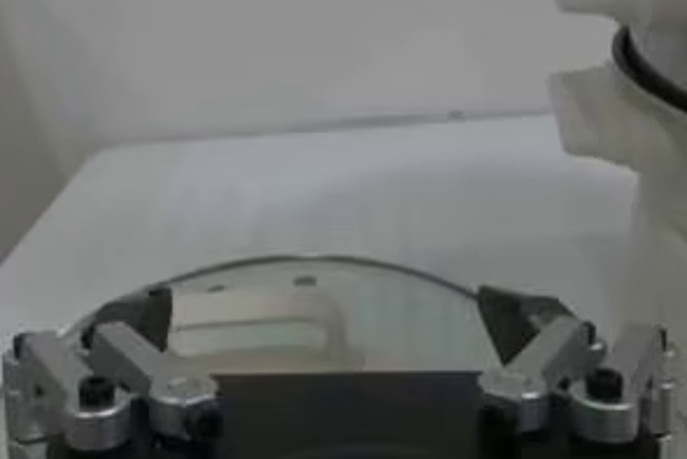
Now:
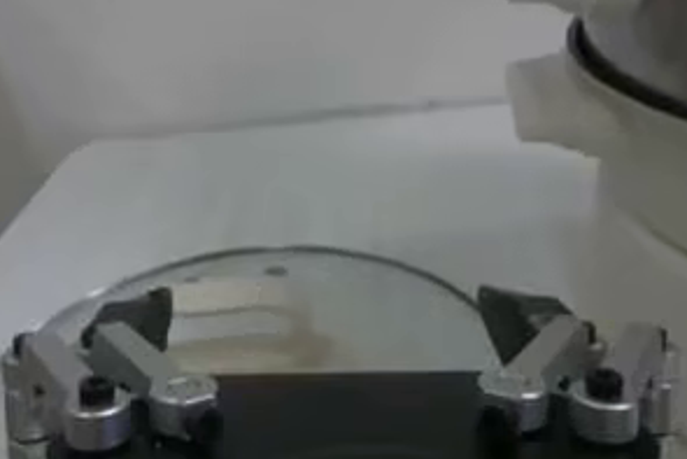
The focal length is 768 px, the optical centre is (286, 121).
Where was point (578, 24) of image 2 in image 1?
[625, 35]
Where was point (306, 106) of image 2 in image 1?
[328, 114]
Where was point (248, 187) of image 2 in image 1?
[271, 195]
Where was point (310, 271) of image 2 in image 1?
[337, 282]
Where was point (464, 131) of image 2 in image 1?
[490, 143]
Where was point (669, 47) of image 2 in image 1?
out of view
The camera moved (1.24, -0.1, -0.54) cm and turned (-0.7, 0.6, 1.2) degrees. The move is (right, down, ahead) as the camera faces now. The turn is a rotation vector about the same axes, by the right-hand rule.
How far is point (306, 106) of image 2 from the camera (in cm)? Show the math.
In image 1: (328, 114)
Lens distortion: small
Without the rotation = (328, 114) rotated by (0.7, -0.6, -1.2) degrees = (320, 104)
Shift in x = 320 - 306 = 14 px
Pixels from centre = 320 - 286 = 34 px
Depth = (focal length * move right - pixels from centre * move ahead) / shift = (768 * 1.24 - 34 * (-0.54)) / 14 = (952.32 - (-18.36)) / 14 = 970.68 / 14 = 69.3 cm
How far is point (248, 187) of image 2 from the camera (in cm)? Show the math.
In image 1: (271, 195)
Lens distortion: small
Without the rotation = (271, 195) rotated by (0.7, -0.6, -1.2) degrees = (264, 186)
Shift in x = 264 - 248 = 16 px
Pixels from centre = 264 - 286 = -22 px
Depth = (focal length * move right - pixels from centre * move ahead) / shift = (768 * 1.24 - (-22) * (-0.54)) / 16 = (952.32 - 11.88) / 16 = 940.44 / 16 = 58.8 cm
